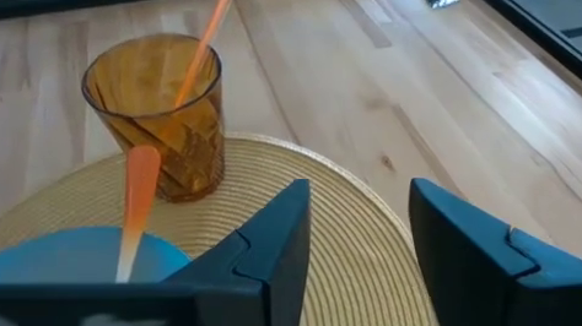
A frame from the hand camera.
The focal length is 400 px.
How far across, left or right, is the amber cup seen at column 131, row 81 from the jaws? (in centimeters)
Left 15.5 cm
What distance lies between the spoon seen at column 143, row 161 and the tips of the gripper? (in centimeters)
16.2 cm
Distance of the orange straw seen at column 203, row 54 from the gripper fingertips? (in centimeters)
21.6 cm
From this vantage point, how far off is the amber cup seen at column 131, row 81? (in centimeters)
29.3 cm
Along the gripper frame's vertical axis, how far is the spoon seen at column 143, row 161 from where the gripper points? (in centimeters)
Down 3.8 cm
